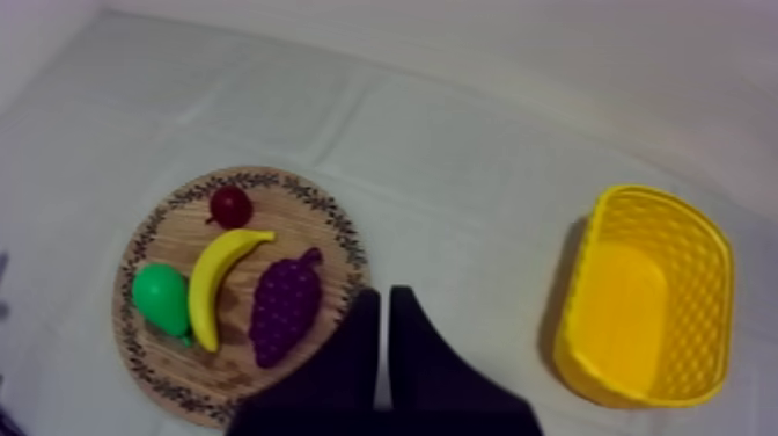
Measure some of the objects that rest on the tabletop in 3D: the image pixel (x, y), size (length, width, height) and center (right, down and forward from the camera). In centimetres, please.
1. yellow plastic basket: [646, 321]; [22.6, 19.2, 11.0]; [25.8, 9.1, 40.6] cm

